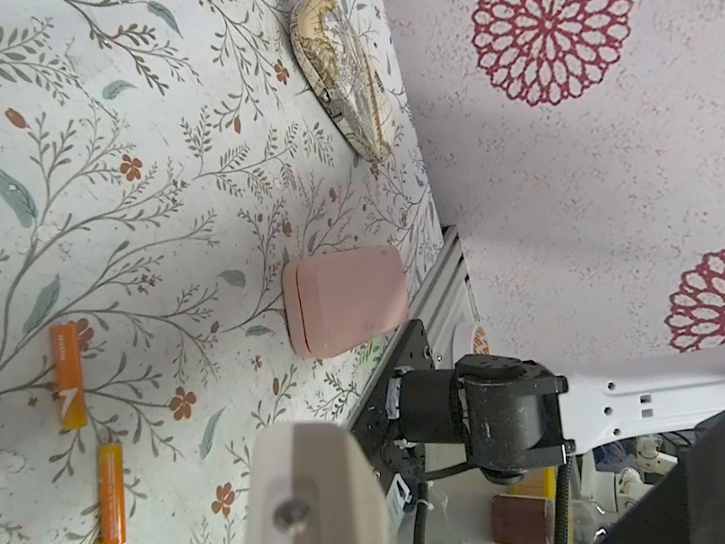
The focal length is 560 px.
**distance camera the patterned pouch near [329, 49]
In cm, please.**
44.7 cm

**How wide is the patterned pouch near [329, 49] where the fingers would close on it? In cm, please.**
5.3 cm

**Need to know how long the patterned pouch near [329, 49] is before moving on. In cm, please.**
15.1 cm

